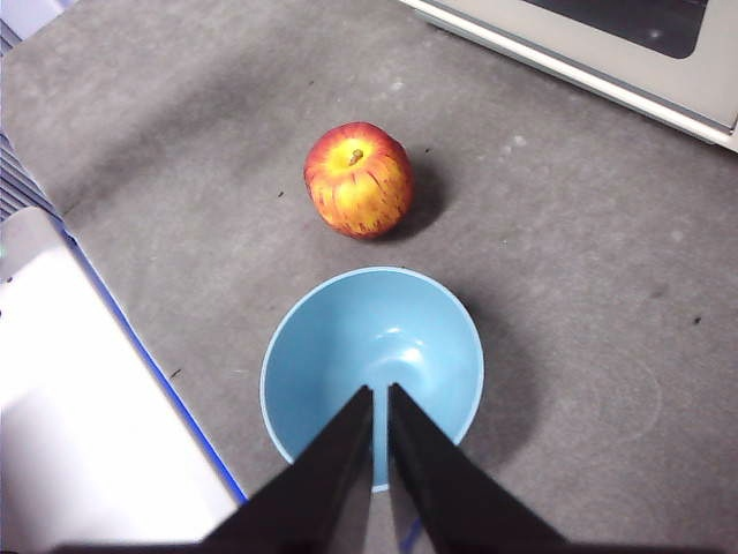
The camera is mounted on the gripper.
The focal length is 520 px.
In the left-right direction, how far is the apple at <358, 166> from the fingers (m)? 0.013 meters left.
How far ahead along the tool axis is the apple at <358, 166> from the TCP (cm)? 23.1 centimeters.
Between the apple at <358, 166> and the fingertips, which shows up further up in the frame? The apple at <358, 166>.
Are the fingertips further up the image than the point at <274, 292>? No.
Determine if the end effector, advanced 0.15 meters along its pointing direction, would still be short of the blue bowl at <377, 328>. Yes.
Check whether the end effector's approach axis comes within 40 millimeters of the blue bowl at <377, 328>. No.
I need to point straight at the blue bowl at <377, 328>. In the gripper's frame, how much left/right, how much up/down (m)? 0.001 meters left and 0.079 meters down.
